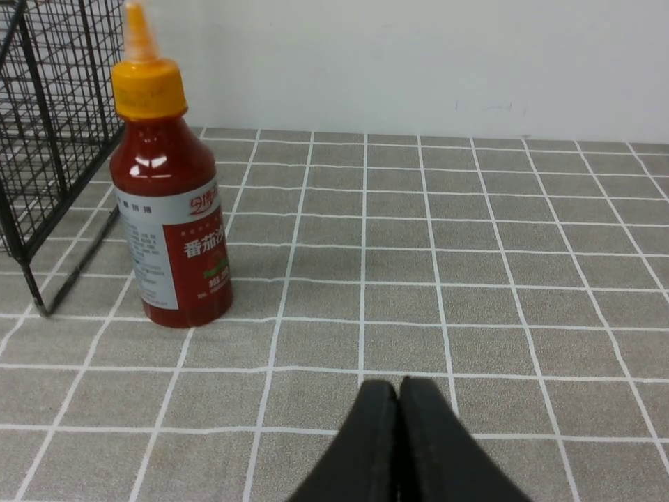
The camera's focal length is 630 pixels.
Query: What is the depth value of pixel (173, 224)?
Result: 33.6 centimetres.
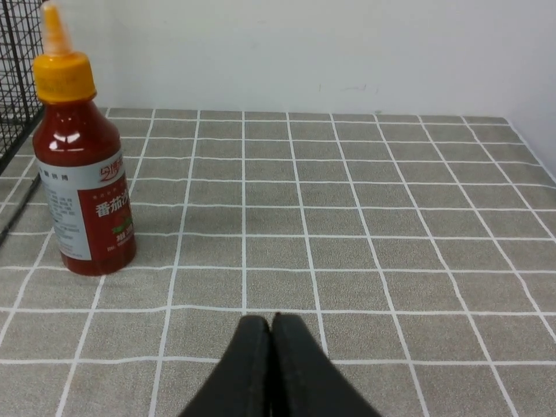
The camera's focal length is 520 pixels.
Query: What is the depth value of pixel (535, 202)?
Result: 50.5 centimetres.
